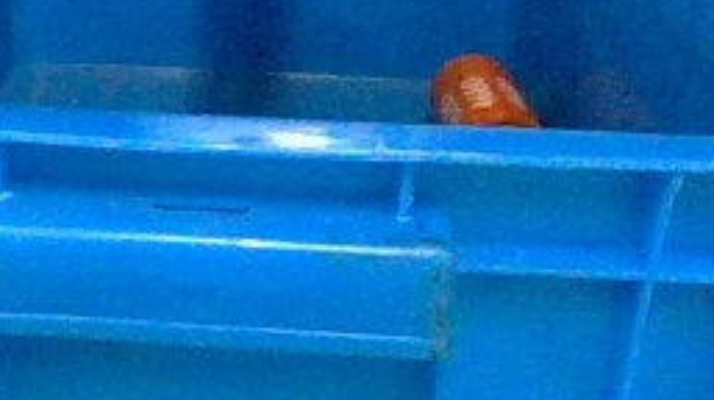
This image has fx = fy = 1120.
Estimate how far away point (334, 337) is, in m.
0.23
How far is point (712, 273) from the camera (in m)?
0.23
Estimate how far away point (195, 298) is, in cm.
22.9
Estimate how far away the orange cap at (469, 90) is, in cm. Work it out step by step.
Real span ≈ 4.3 cm
Opposite edges: (432, 90), (518, 90)
Span in pixels = 518 - 432 = 86 px
Depth = focal length * real span / span in pixels = 1120 * 4.3 / 86 = 56.0 cm
